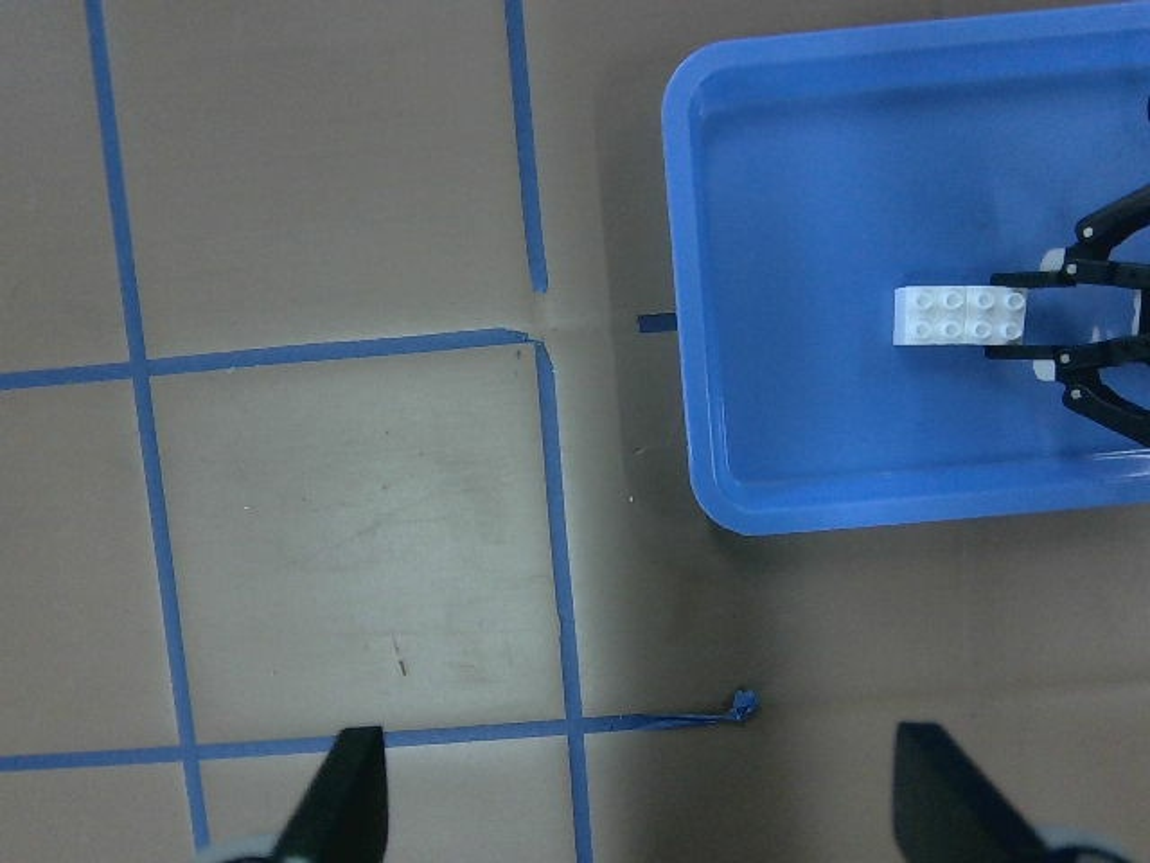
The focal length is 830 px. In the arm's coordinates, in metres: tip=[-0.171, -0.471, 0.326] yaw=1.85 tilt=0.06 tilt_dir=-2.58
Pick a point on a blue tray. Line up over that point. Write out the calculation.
Blue tray: pixel (849, 166)
Where the gripper would land: (614, 499)
Gap right in the picture ≈ 0.136 m
Gap up in the picture ≈ 0.190 m
Picture right, in the arm's axes = (cos(yaw), sin(yaw)) = (cos(1.85), sin(1.85)) = (-0.276, 0.961)
Picture up, in the arm's axes = (-sin(yaw), cos(yaw)) = (-0.961, -0.276)
Move = gap right · picture right + gap up · picture up = 0.136 · (-0.276, 0.961) + 0.190 · (-0.961, -0.276) = (-0.220, 0.078) m
Target = tip + move = (-0.171, -0.471) + (-0.220, 0.078) = (-0.391, -0.393) m
Length of the move = √((-0.220)² + 0.078²) = 0.233 m
Lined up to begin with (within 0.02 m)? 0.233 ≥ 0.02, so no
